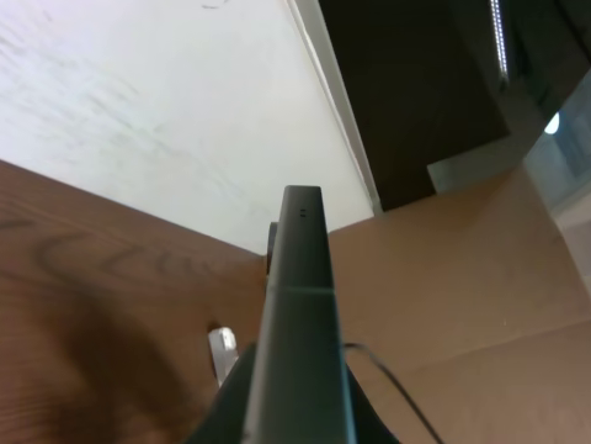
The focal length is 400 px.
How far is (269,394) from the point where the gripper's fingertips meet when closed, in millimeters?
37

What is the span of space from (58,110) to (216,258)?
0.549 m

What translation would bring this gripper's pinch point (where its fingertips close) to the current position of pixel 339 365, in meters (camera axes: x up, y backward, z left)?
(0.010, 0.029, -0.009)

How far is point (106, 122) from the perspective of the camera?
430 mm

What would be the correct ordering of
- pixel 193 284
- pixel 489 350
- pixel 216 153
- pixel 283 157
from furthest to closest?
pixel 489 350
pixel 193 284
pixel 283 157
pixel 216 153

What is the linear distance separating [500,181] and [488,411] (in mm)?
578

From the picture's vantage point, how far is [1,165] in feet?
1.426

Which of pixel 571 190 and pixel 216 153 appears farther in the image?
pixel 571 190

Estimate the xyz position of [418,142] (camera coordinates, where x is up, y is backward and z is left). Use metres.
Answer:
(0.158, -0.795, -0.243)

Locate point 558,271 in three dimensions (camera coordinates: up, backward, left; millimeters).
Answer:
(-122, -972, -642)

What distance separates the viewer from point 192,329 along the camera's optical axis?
27.85 inches

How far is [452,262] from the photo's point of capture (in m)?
1.052

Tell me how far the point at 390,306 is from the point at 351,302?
10.7 centimetres

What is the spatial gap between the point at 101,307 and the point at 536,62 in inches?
30.02

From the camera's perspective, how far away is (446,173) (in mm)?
1008

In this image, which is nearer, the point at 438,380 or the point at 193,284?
the point at 193,284

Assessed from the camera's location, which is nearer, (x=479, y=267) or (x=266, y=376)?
(x=266, y=376)

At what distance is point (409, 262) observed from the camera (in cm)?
108.8

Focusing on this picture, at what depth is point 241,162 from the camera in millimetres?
609

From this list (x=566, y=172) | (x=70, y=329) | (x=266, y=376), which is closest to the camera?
(x=266, y=376)

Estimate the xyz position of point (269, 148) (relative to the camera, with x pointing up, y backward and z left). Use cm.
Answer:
(10.9, -59.6, 4.0)

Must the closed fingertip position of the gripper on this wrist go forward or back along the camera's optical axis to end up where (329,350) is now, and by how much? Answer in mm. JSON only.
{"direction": "back", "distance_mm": 27}

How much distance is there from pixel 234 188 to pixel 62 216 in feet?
0.905

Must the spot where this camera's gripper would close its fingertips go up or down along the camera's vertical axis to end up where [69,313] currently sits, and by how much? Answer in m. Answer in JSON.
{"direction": "down", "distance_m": 0.072}

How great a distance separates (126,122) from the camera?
0.440m

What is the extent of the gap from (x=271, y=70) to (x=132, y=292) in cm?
36.9

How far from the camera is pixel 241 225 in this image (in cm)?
89.7
